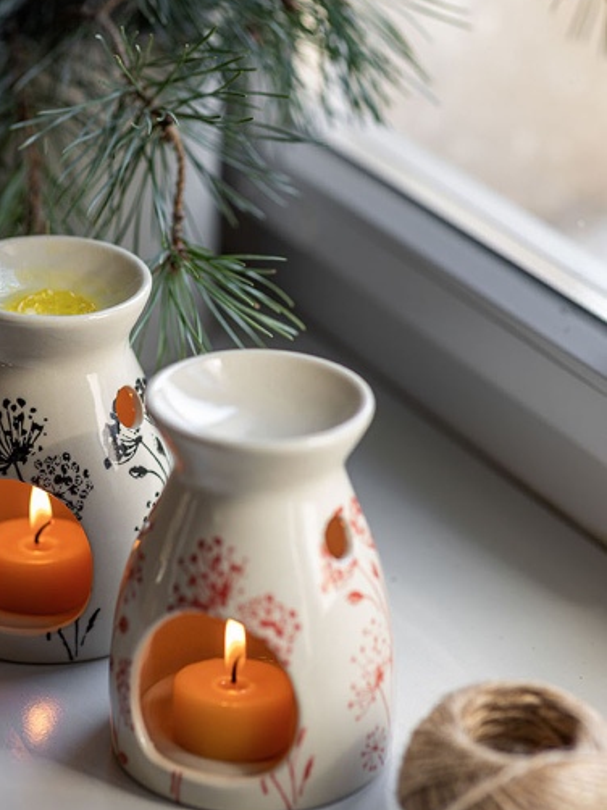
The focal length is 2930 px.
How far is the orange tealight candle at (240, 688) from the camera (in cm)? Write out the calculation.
Edges: (232, 620), (232, 763)
Real size ≈ 4.3 cm
Size in the image = 763 - 620 = 143 px
Distance = focal length * real size / size in the image = 2930 * 4.3 / 143 = 88.1 cm
